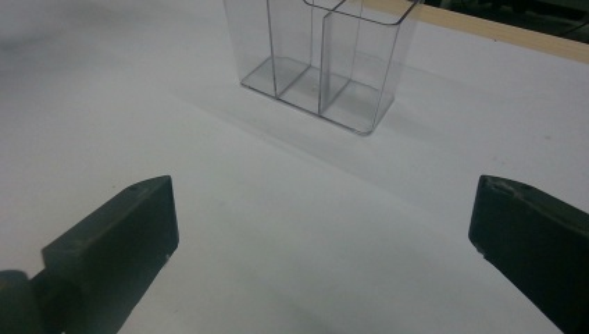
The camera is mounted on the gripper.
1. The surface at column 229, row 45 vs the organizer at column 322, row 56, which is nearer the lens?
The organizer at column 322, row 56.
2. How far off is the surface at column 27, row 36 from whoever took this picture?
About 33.0 centimeters.
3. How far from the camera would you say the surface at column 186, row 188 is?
About 20.1 centimeters.
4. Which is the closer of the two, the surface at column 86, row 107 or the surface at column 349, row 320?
The surface at column 349, row 320.
